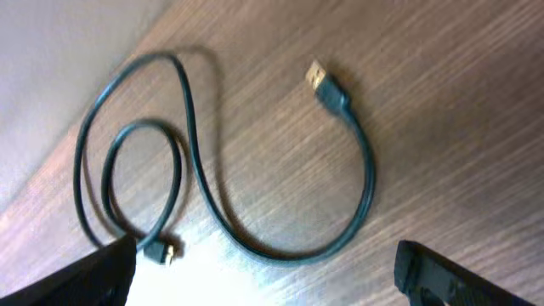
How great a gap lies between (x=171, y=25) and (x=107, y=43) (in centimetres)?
5.5

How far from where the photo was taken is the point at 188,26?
214 millimetres

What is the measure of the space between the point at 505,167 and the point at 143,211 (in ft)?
0.734

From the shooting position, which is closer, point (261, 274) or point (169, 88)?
point (261, 274)

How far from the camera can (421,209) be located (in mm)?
132

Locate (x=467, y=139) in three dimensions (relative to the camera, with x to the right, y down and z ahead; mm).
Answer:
(93, -6, 127)

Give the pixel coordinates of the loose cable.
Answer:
[371,180]

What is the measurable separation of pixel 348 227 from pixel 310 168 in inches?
1.48

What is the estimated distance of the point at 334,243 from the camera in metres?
0.147

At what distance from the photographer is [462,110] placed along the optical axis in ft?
0.426

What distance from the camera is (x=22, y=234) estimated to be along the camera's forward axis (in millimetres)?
280

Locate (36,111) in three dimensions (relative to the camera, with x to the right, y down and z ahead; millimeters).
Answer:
(-203, -35, 238)

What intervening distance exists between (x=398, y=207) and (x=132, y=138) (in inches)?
7.95

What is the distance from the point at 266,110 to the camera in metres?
0.175

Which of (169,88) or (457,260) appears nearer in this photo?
(457,260)

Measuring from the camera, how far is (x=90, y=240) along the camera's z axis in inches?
9.15

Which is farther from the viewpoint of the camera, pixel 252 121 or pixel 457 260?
pixel 252 121

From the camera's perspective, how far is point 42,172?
0.278m
